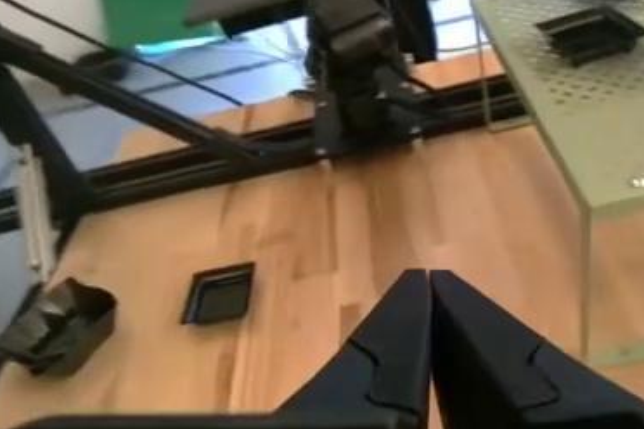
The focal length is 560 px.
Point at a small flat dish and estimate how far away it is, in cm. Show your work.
Location: (591, 32)
Endpoints: (552, 46), (635, 22)
Apparent span = sqrt((635 - 552)**2 + (46 - 22)**2) = 86 px
Physical span ~ 6.0 cm
Distance = focal length * physical span / apparent span = 560 * 6.0 / 86 = 39.1 cm
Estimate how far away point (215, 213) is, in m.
0.62
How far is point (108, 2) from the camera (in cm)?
300.9
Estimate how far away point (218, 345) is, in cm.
47.2
